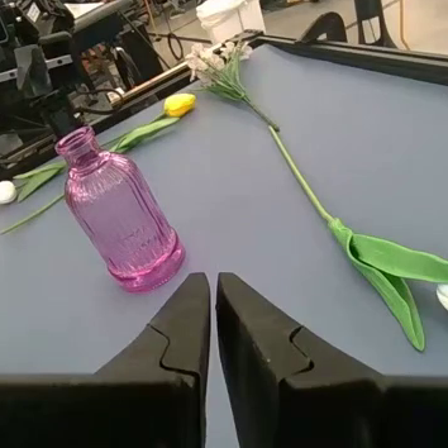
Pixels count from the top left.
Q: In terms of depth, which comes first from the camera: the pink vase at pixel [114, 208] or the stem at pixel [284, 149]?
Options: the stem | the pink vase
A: the pink vase
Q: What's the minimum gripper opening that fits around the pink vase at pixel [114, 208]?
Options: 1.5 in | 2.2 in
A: 2.2 in
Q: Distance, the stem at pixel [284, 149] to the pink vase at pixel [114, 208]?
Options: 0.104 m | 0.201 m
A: 0.201 m
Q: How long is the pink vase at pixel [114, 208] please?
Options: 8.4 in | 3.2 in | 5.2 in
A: 5.2 in
